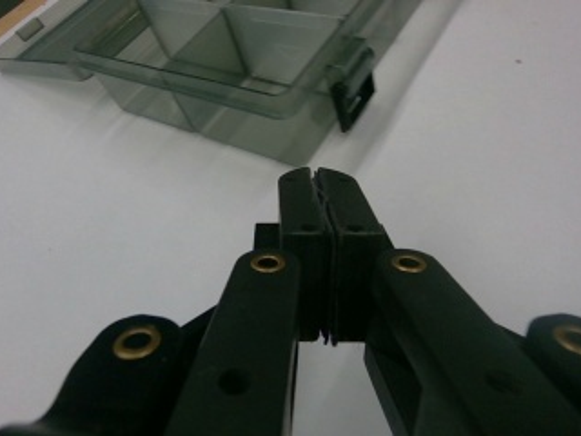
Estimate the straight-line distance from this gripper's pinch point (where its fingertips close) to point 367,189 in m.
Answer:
0.06

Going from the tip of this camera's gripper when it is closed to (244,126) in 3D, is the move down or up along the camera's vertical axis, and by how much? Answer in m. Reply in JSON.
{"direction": "up", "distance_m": 0.041}

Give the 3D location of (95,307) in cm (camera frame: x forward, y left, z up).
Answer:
(15.8, 7.9, -3.6)

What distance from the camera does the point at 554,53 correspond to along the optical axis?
0.18 meters

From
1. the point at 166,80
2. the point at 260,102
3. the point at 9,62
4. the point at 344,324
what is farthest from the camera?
the point at 9,62

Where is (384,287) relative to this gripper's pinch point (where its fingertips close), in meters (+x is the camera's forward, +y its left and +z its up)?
(-0.039, -0.008, -0.011)

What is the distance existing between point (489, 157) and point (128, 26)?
0.19 m

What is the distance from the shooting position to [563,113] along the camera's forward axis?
160mm

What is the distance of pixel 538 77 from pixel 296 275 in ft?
0.54

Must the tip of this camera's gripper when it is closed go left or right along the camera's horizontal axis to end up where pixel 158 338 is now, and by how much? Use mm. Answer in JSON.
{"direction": "left", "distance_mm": 29}

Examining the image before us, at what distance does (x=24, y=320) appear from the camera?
162 mm

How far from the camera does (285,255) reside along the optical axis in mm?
79

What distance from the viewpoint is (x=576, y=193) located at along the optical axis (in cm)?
14.0

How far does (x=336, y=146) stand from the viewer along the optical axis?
0.18 meters

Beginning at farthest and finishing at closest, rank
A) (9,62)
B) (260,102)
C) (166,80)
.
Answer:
(9,62) → (166,80) → (260,102)

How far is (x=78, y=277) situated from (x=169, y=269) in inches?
1.71

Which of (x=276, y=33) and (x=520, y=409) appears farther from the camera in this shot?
(x=276, y=33)

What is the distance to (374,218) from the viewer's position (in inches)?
3.46

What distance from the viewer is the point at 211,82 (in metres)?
0.15

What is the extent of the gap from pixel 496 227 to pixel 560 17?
128mm

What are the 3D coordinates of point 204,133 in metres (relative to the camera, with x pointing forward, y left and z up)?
(0.194, 0.042, 0.042)

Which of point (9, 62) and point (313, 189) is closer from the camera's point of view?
point (313, 189)

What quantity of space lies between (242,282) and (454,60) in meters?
0.17

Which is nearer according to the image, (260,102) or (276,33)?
(260,102)

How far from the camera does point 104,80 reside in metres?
0.20

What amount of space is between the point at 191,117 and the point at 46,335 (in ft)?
0.37

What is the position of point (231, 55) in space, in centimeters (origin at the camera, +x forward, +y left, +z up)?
(19.8, 3.0, 8.2)
